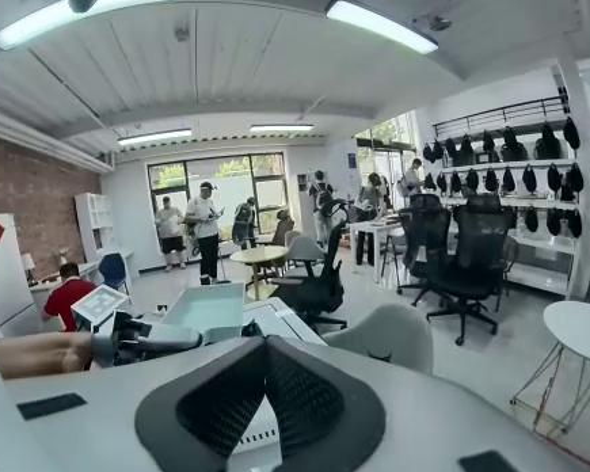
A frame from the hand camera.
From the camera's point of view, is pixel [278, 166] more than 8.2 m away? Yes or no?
no
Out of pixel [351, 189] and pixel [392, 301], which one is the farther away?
Pixel [351, 189] sits farther back.
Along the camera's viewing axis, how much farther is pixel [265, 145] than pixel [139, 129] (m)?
Pixel [265, 145] is 1.91 m farther back.
